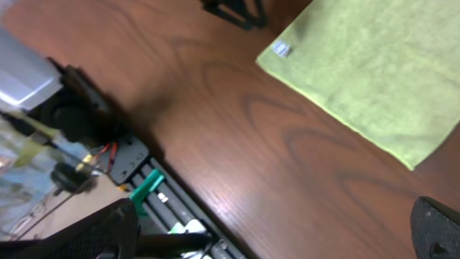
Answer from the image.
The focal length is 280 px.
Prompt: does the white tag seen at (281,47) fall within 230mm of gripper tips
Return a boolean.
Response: false

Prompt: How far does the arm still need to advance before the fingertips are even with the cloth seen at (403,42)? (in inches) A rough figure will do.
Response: approx. 15in

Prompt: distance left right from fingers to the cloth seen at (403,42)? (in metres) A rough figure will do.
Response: right: 0.21m

